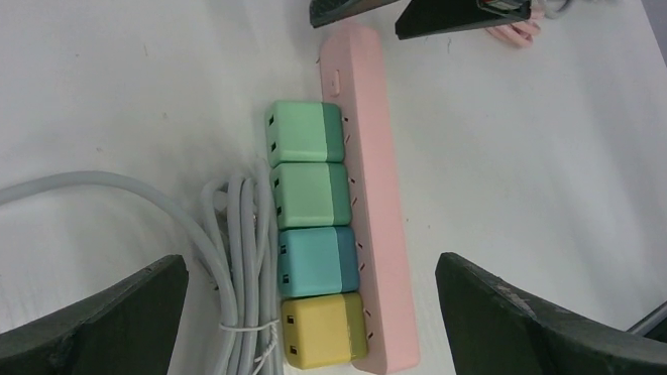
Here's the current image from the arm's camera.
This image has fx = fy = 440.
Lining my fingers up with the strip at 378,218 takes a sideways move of 41 millimeters right.
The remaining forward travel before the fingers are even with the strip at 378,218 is 85 millimeters.
